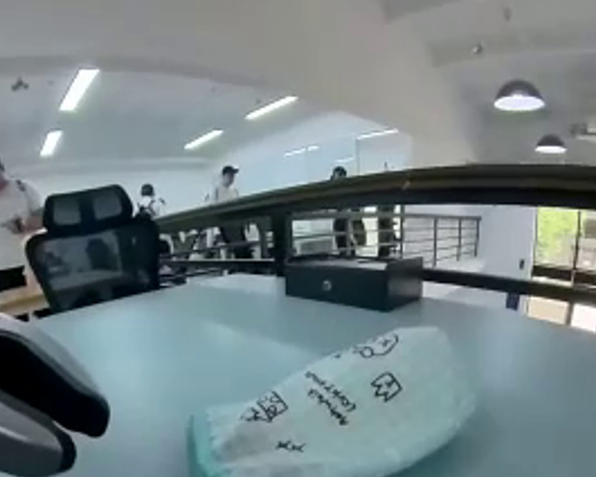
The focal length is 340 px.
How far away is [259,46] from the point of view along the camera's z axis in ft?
11.952

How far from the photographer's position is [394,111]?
4899mm

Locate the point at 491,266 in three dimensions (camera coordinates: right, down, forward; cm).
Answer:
(348.8, 32.7, 602.5)

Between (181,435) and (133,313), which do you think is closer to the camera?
(181,435)

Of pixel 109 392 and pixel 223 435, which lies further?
pixel 109 392

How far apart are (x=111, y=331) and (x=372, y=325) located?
1.500 ft

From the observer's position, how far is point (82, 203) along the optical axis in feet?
4.005

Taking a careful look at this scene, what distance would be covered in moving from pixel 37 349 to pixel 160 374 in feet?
0.747

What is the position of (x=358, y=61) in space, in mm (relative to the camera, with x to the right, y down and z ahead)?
(777, -2218, 4406)

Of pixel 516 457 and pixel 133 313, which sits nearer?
pixel 516 457

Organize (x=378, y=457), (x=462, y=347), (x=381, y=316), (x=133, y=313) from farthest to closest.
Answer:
(x=133, y=313) > (x=381, y=316) > (x=462, y=347) > (x=378, y=457)

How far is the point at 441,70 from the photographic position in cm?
505.2

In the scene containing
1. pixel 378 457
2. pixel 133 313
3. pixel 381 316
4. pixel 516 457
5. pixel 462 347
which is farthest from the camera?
pixel 133 313

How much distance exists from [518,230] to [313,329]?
21.490ft

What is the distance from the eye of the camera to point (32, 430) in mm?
97

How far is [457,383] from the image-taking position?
20.4cm

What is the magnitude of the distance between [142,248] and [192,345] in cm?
99.5

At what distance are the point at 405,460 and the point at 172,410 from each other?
0.217 metres

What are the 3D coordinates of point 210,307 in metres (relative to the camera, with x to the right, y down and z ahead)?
(-0.180, 0.136, 0.681)

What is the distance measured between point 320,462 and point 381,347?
0.089m

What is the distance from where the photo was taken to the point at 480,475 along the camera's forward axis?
18.3 centimetres

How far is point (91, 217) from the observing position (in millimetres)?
1234

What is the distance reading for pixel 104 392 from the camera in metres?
0.309
